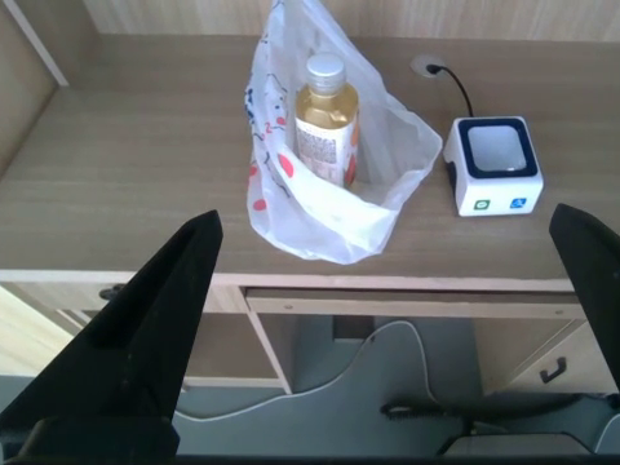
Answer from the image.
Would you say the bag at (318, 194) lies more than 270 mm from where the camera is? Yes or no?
Yes
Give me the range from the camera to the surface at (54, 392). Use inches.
Approx. 2.9 in
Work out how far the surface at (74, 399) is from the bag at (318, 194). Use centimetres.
Approx. 32.6 cm
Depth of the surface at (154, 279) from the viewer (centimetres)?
Approx. 9.6 cm
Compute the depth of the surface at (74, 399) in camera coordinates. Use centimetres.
Approx. 7.2 cm
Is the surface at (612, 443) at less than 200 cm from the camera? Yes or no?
Yes
